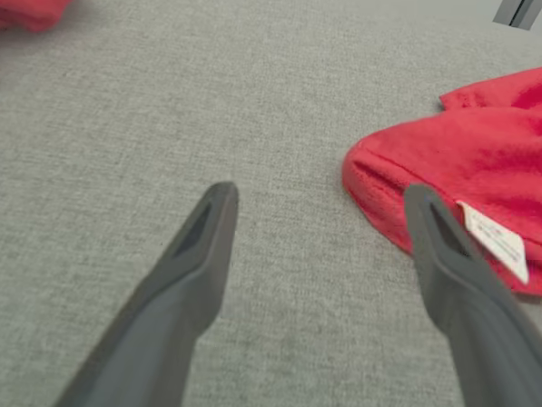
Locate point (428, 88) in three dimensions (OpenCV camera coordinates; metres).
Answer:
(0.094, -0.069, 0.253)

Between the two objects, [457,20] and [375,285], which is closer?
[375,285]

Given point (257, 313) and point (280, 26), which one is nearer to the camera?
point (257, 313)

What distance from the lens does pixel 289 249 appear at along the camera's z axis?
167mm

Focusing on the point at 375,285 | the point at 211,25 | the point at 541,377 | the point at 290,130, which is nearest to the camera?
the point at 541,377

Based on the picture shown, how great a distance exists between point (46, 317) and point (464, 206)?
0.468ft

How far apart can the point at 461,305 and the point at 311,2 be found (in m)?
0.314

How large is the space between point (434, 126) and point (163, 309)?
146 millimetres

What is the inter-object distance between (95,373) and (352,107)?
0.628 feet

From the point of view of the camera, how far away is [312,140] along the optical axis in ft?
0.685

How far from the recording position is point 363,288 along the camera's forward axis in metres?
0.160

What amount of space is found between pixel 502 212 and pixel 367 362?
0.081 meters

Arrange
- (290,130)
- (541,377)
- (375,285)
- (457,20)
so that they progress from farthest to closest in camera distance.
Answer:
(457,20) > (290,130) > (375,285) > (541,377)

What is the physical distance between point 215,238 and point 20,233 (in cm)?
10.5

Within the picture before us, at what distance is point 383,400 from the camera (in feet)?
0.449

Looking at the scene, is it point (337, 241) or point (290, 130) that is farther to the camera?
point (290, 130)

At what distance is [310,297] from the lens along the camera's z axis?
15.6 centimetres

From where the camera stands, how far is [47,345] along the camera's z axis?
0.461 feet

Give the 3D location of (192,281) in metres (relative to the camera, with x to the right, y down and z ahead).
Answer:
(-0.013, 0.013, 0.080)

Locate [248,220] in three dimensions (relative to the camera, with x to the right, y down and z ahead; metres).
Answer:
(-0.008, 0.006, 0.175)

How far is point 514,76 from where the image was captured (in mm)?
237

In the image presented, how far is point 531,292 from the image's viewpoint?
0.153 m

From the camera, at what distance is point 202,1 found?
305 mm
